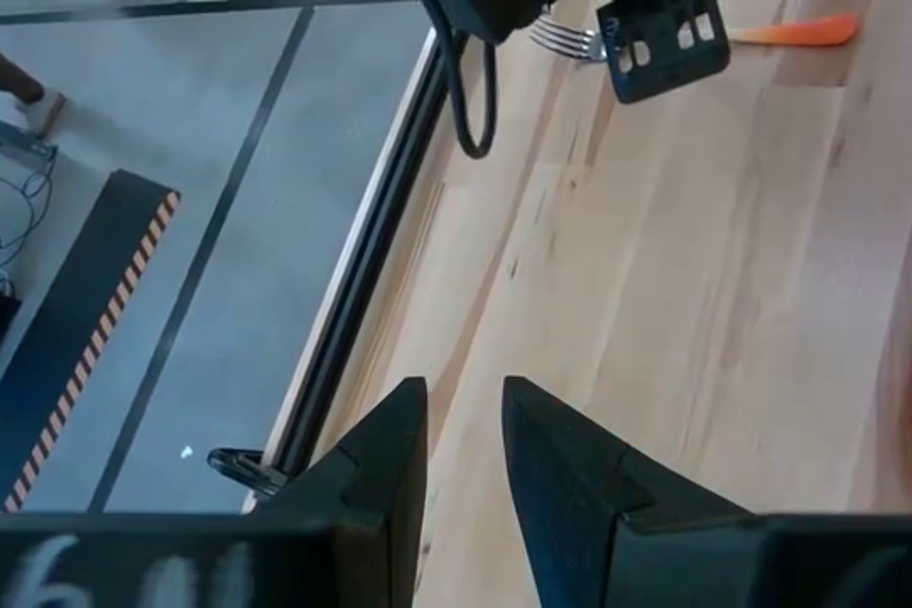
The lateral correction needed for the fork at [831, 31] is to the right.
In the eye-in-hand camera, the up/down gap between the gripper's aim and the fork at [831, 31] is 103 millimetres up.
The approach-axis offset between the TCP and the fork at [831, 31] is 283 millimetres.
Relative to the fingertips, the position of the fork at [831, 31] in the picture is higher.
